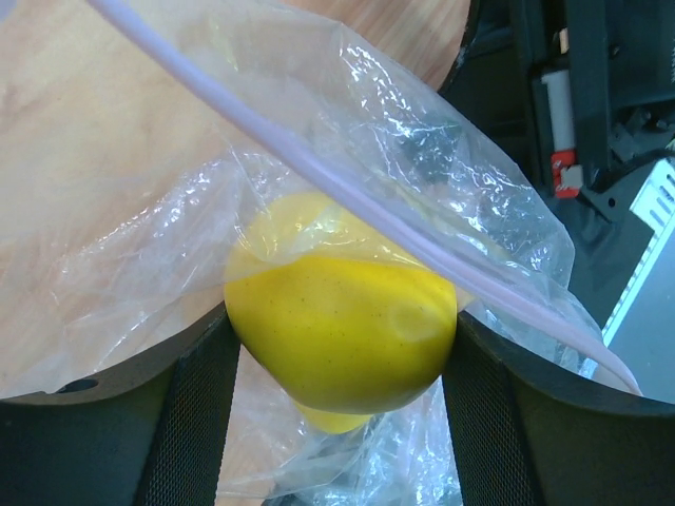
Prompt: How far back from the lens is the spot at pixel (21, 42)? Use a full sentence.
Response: The spot at pixel (21, 42) is at a depth of 0.176 m.

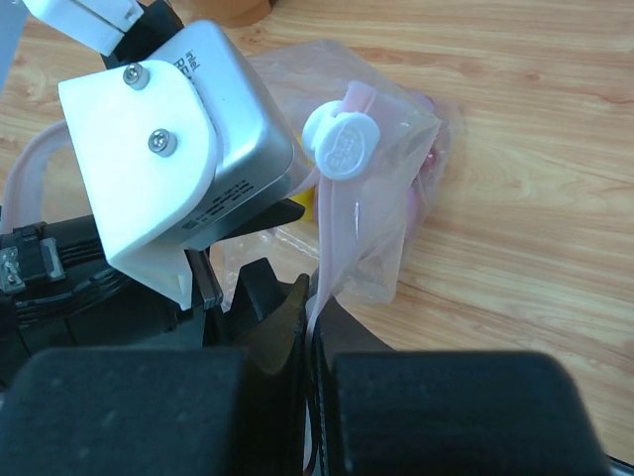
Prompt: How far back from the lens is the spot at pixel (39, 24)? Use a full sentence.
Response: The spot at pixel (39, 24) is at a depth of 0.554 m.

